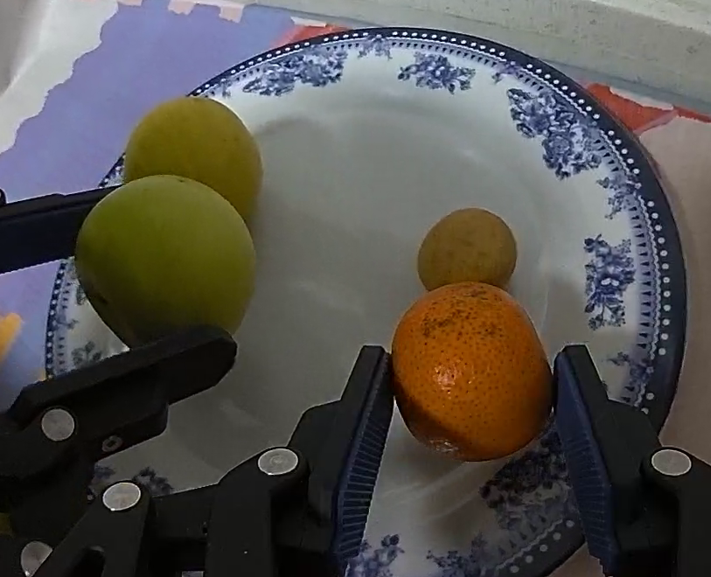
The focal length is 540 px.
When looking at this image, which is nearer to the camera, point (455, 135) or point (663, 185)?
point (663, 185)

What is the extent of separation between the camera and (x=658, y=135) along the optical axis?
16.0cm

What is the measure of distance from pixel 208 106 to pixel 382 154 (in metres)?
0.065

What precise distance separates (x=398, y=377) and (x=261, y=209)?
0.331 feet

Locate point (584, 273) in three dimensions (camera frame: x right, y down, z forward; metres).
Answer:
(0.066, -0.004, 0.147)

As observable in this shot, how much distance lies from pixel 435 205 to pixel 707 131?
0.332ft

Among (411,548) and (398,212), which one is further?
(398,212)

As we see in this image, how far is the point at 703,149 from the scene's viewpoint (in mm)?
153

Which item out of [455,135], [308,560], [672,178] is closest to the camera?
[308,560]

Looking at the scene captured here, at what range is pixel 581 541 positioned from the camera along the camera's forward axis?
0.111m

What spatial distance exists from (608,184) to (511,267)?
0.150 feet

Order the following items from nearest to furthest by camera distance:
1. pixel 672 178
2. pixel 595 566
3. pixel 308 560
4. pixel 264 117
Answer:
pixel 308 560, pixel 595 566, pixel 672 178, pixel 264 117

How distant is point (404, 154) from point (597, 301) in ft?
0.284

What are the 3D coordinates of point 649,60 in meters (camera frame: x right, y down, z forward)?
(0.102, -0.080, 0.157)

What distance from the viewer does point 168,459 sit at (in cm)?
15.7

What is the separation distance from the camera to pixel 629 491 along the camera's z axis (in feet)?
0.226

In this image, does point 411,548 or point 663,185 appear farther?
point 663,185

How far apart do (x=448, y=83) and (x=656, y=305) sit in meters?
0.113

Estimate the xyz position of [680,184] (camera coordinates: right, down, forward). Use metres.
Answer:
(0.107, -0.033, 0.152)

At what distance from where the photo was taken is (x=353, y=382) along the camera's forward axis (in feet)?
0.352

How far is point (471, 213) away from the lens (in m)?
0.147

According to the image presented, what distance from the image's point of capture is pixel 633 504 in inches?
2.69

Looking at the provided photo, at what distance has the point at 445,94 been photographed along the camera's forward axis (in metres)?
0.191
